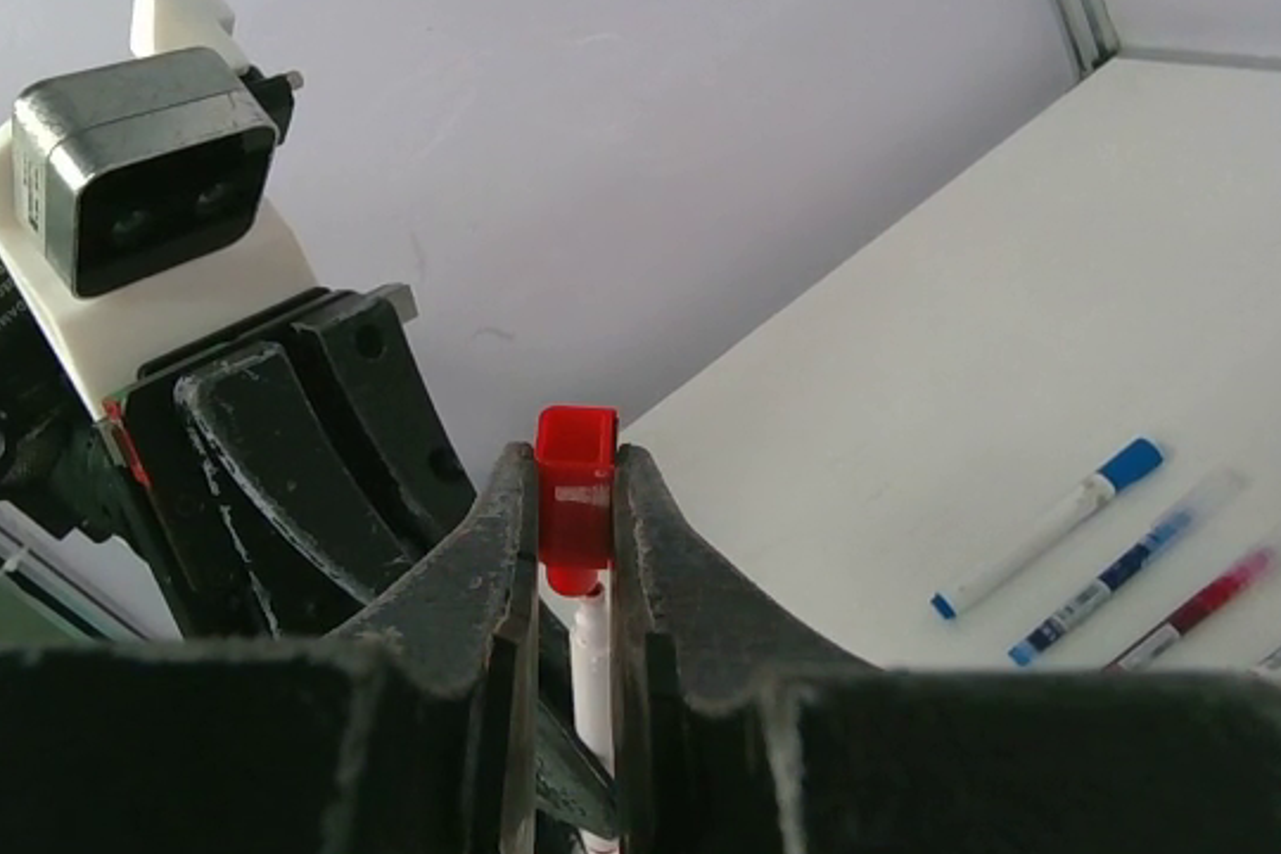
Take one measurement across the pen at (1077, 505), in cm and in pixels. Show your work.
True span ≈ 14.5 cm
Edge pixels: (937, 611), (1155, 447)
Span in the image = √((1155 - 937)² + (611 - 447)²) = 273 px
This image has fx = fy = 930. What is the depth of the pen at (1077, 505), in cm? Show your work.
Depth = focal length · true span / span in the image = 930 · 14.5 / 273 = 49.4 cm
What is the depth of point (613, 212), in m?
0.808
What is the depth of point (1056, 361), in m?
0.585
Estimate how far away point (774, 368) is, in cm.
75.0
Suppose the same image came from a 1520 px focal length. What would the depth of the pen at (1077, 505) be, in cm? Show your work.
Depth = focal length · true span / span in the image = 1520 · 14.5 / 273 = 80.7 cm
